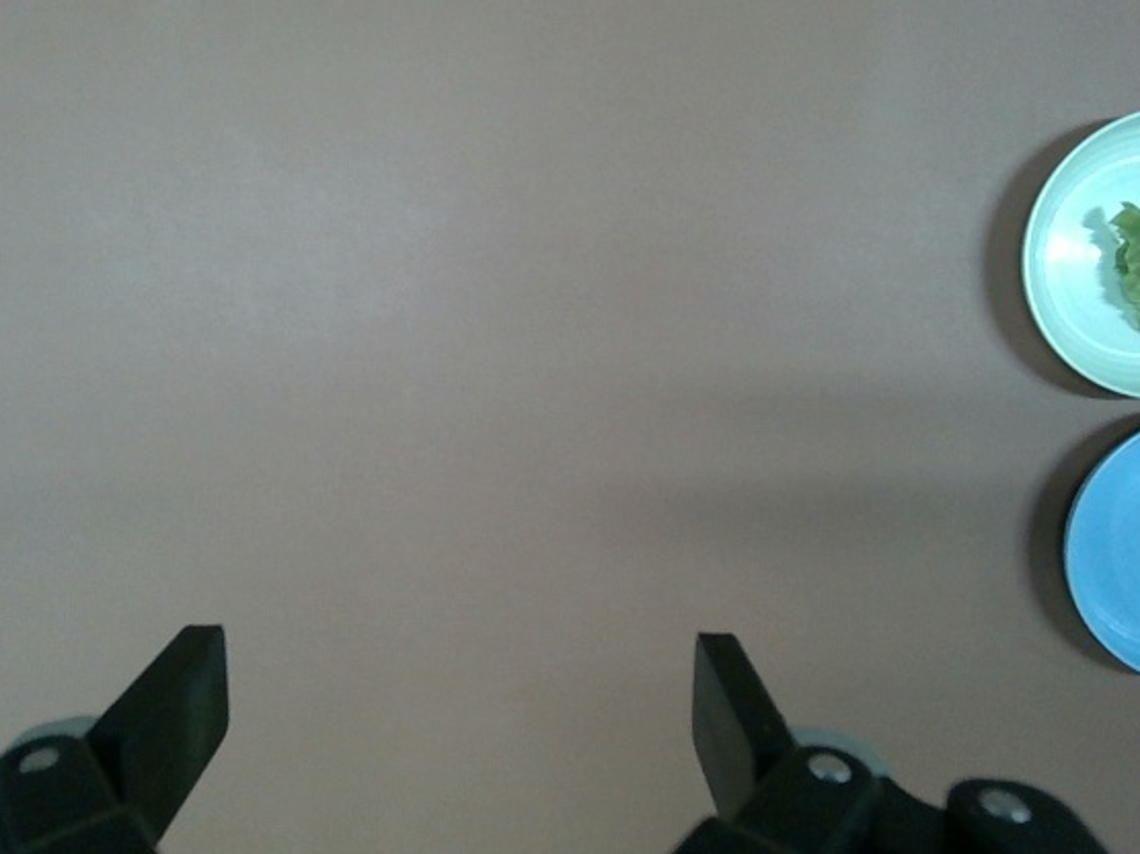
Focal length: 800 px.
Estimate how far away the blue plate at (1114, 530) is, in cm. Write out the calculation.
True span ≈ 14.4 cm
Edge pixels: (1113, 450), (1113, 653)
Span in pixels = 653 − 450 = 203 px
Depth = focal length × true span ÷ span in pixels = 800 × 14.4 ÷ 203 = 56.7 cm
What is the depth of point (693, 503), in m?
0.57
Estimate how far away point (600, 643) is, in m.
0.58
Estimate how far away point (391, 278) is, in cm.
57.1
